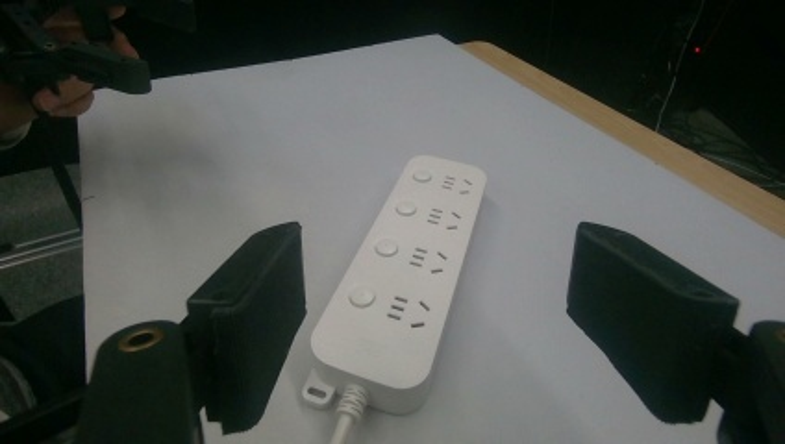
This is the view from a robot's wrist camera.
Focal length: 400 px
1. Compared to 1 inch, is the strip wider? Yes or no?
Yes
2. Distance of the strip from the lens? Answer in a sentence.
Measured from the camera, the strip is 9.9 inches away.
